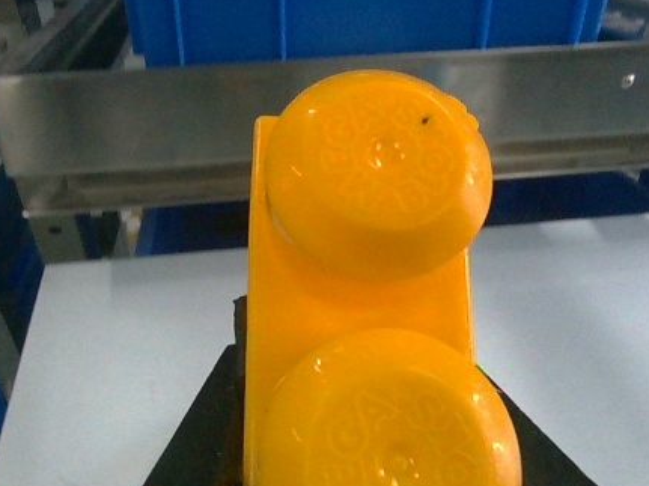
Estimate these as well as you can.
Which has the lower depth value, the yellow block at [371, 342] or pixel [42, 121]? yellow block at [371, 342]
I'd like to know which is nearer the camera: pixel [396, 243] or pixel [541, 324]. pixel [396, 243]
How far is it from the yellow block at [371, 342] over to pixel [398, 267] in centimetres? Leave out the unit. 0.9
depth from camera for pixel [225, 465]
(Unit: centimetres) Leave out the unit. 7.0
Using depth, how far is pixel [42, 121] from pixel [539, 447] in centimetres? Leave out the unit. 38.3
Estimate how far from the lens pixel [521, 149] is. (Unit: centimetres) Leave out the unit. 46.7
What is the Euclidean distance between pixel [225, 465] and pixel [396, 243] in centimetres? Leave out the unit. 3.3
